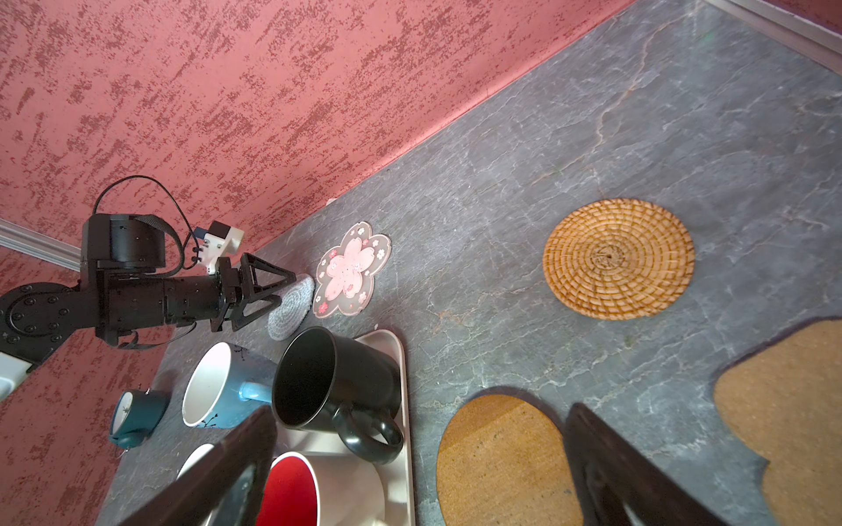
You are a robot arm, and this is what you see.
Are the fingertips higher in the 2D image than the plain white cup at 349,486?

yes

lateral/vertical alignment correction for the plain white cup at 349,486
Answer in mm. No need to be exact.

left 56, then down 176

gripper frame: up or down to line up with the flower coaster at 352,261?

down

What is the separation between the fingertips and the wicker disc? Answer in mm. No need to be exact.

237

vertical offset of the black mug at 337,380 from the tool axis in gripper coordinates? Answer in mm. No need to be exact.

down 103

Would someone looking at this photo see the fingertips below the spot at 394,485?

no

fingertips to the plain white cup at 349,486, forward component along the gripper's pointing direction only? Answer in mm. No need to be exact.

75

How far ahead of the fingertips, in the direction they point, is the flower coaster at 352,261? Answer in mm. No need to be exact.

338

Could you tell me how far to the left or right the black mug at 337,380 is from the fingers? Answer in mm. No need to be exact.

left 65

